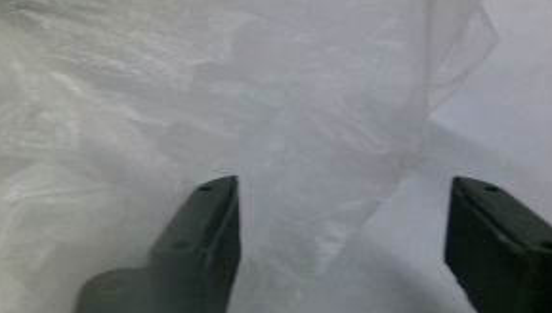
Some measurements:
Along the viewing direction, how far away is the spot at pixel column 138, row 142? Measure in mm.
Around 174 millimetres

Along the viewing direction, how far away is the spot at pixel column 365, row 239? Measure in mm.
Around 139 millimetres

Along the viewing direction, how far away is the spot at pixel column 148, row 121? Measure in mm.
Around 178 millimetres

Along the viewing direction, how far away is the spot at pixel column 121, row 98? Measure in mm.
Around 185 millimetres

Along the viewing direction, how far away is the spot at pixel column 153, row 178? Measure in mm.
Around 166 millimetres

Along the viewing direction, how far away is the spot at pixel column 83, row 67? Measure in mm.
Around 195 millimetres

